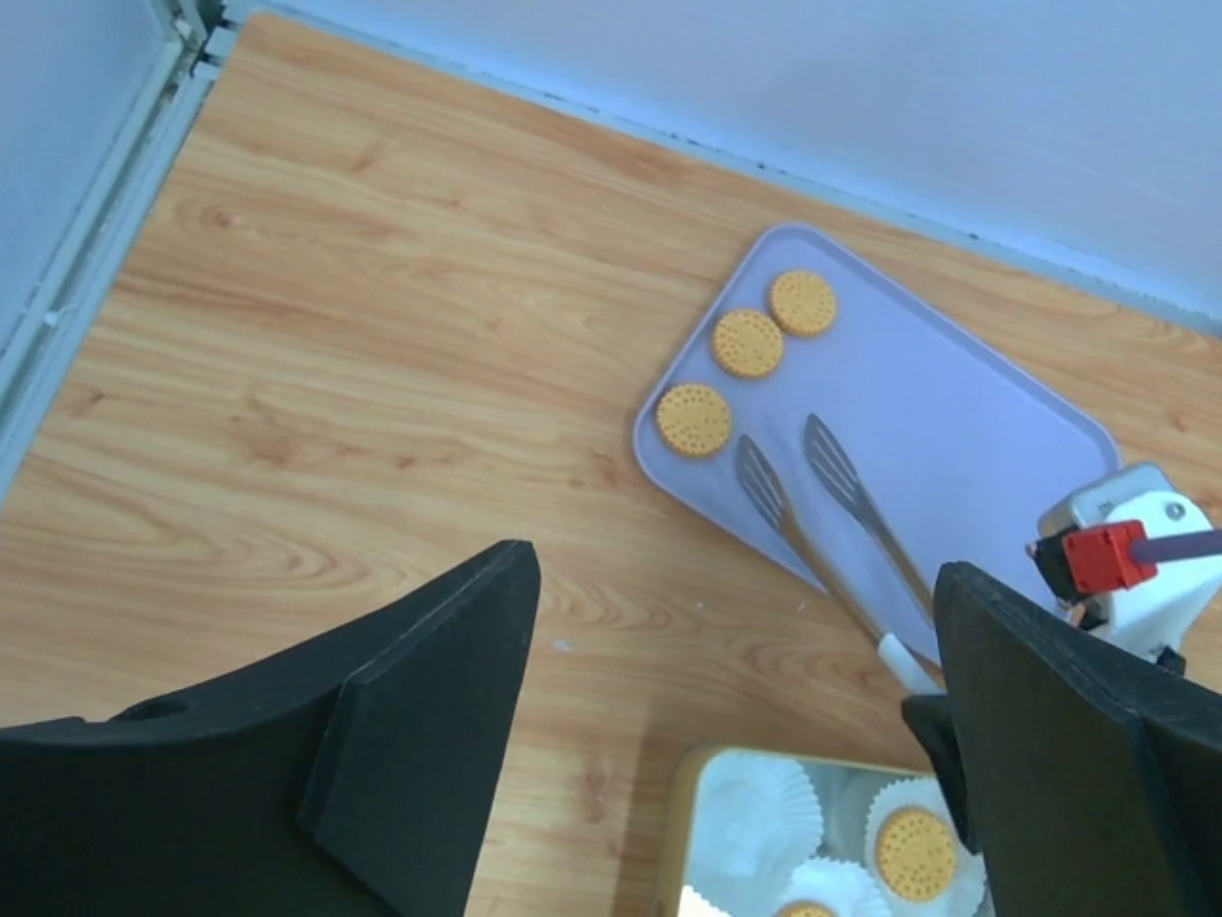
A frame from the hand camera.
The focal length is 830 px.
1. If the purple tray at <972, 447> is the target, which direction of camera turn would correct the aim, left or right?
Right
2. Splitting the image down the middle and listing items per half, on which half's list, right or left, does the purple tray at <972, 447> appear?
Right
